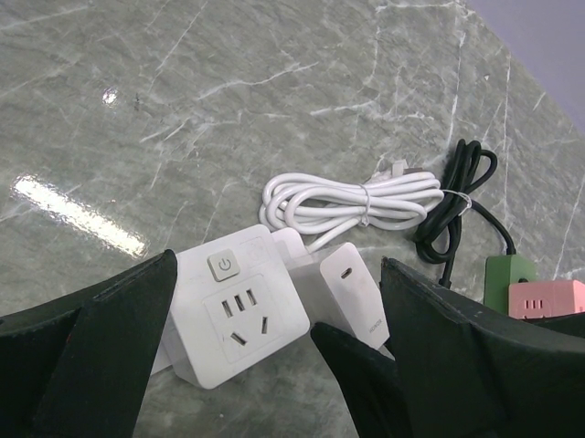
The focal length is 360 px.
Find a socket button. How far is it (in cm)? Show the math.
Position in the image: (224, 265)
Opposite edges: (218, 252), (229, 278)
Apparent size = sqrt((229 - 218)^2 + (278 - 252)^2) = 28 px
True size ≈ 1.2 cm
Distance = focal length * true size / apparent size = 360 * 1.2 / 28 = 15.4 cm
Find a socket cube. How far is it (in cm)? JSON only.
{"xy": [233, 315], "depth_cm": 16.0}
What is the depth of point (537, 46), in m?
0.51
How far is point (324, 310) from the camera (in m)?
0.19
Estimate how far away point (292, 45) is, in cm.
32.9
